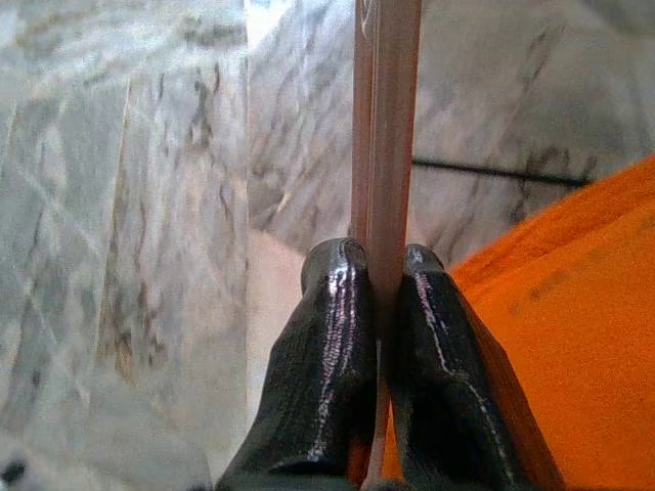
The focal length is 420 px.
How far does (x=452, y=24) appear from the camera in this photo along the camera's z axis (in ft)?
3.14

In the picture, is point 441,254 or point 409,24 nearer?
point 409,24

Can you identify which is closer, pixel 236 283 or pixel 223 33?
pixel 236 283

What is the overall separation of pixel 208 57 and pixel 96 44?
1.077ft

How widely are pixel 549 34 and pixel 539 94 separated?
157 mm

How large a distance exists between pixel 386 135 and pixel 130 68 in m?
1.19

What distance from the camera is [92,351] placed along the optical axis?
82.8 centimetres

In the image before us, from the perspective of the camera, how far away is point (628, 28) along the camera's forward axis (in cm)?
90.0

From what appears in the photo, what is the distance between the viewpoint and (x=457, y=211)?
2.699 ft

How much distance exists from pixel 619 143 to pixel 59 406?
1.21 meters

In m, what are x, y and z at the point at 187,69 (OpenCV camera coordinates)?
(-0.342, -0.429, 1.031)

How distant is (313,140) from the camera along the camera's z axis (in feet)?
2.99

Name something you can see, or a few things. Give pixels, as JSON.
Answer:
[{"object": "pink hanger", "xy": [384, 123]}]

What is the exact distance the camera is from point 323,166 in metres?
0.89

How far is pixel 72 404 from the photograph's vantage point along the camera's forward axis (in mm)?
803

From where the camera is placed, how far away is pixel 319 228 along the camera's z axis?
84.2 centimetres

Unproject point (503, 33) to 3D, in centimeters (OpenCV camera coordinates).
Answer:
(39.4, -46.9, 93.2)
